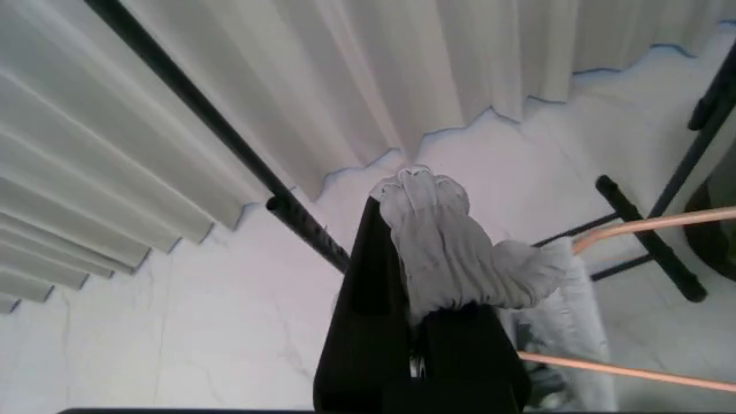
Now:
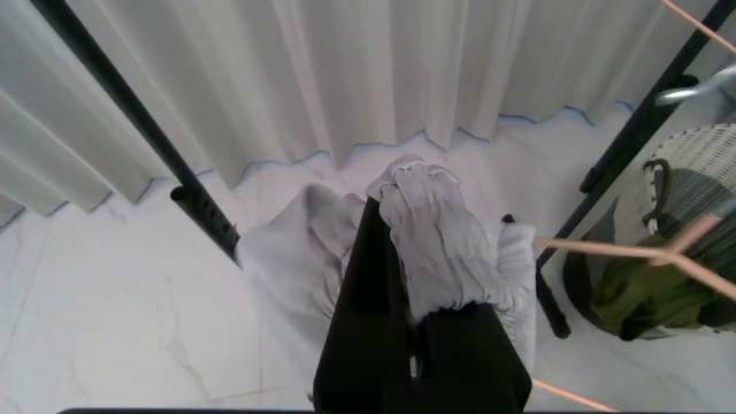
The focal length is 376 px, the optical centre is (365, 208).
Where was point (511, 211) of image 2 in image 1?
[604, 171]
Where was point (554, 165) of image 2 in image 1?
[650, 112]
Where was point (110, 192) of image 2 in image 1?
[213, 224]
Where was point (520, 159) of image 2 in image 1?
[606, 114]
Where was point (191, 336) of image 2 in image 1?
[302, 342]
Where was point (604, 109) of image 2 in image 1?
[704, 36]
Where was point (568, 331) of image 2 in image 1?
[704, 293]
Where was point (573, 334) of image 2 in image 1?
[710, 296]
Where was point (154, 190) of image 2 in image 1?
[247, 215]
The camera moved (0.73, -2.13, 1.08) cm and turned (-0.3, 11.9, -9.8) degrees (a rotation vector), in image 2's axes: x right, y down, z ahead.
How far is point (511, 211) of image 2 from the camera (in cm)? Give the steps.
Same point in image 1: (604, 171)
Lens distortion: small
With the camera's turn undone = (604, 171) rotated by (0.3, -11.9, 9.8) degrees = (509, 204)
Shift in y = 204 - 211 = -7 px, too small to triangulate
Depth by eye ≈ 129.5 cm
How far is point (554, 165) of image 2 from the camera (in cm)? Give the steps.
Same point in image 1: (650, 112)
Lens distortion: small
With the camera's turn undone = (650, 112) rotated by (0.3, -11.9, 9.8) degrees = (553, 159)
Shift in y = 159 - 165 = -6 px, too small to triangulate
Depth by eye ≈ 139.2 cm
